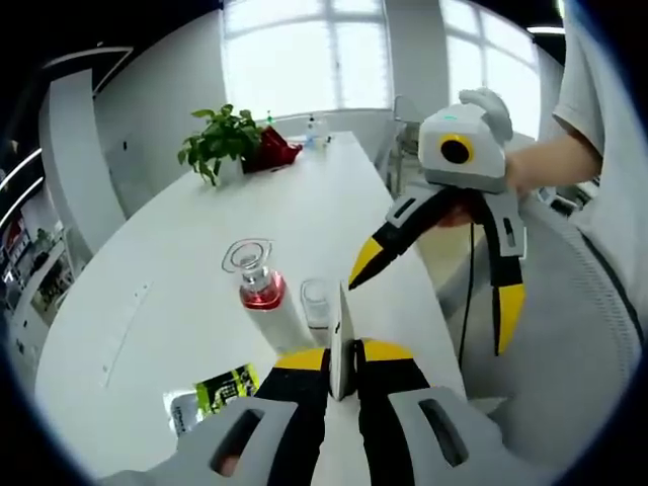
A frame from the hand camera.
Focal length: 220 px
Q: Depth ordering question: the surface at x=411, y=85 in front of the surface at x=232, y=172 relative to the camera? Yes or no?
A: No
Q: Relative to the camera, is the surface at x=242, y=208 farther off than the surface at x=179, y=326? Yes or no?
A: Yes
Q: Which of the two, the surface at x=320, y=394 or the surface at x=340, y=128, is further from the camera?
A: surface at x=340, y=128
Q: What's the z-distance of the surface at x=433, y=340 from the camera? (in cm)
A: 24.2
